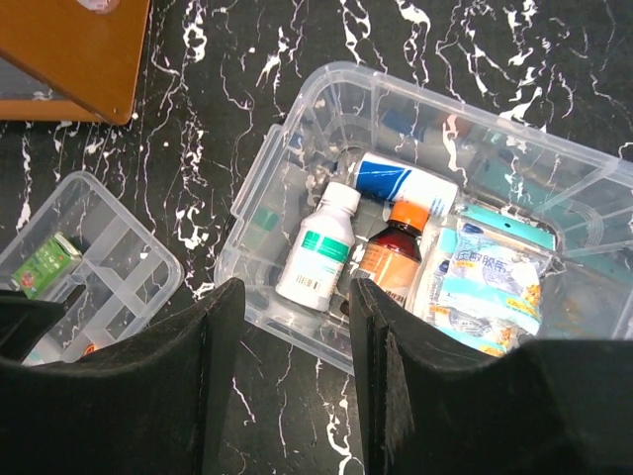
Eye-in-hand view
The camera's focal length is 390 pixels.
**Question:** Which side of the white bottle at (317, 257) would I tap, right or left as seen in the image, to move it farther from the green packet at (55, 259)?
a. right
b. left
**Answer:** b.

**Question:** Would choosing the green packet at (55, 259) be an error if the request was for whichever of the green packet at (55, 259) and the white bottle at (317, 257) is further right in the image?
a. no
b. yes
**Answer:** b.

